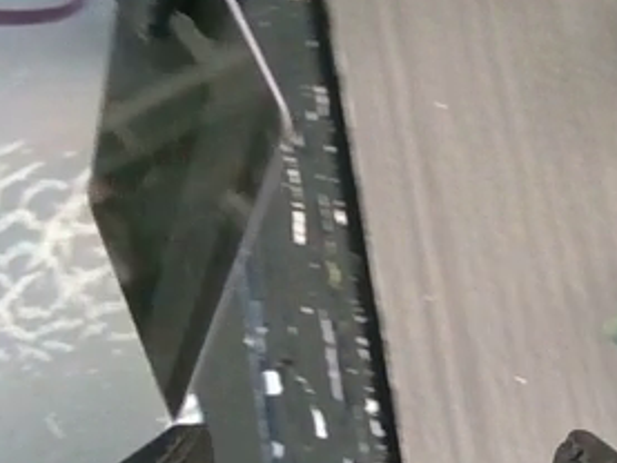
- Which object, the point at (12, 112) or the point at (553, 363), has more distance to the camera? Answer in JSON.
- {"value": "point at (12, 112)"}
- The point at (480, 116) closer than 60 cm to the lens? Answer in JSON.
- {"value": true}
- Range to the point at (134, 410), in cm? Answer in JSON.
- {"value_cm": 48.2}
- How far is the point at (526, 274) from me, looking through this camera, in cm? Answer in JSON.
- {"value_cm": 34.1}
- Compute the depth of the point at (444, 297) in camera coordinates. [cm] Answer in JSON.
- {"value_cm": 36.6}
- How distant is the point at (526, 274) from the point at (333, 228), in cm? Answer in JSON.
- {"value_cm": 10.0}
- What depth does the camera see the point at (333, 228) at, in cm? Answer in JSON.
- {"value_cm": 41.3}
